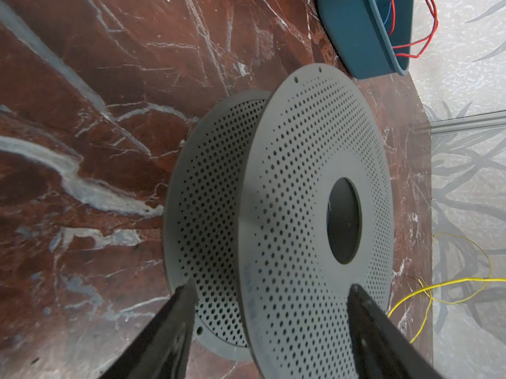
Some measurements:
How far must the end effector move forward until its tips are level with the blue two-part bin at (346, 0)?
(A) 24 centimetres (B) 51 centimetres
(A)
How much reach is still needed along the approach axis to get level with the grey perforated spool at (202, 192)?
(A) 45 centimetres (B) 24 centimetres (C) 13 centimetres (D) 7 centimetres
(D)
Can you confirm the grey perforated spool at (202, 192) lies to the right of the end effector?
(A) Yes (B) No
(B)
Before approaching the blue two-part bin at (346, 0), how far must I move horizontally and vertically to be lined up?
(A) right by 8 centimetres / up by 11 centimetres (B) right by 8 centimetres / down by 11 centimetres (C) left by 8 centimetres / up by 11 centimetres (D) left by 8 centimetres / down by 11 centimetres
(A)
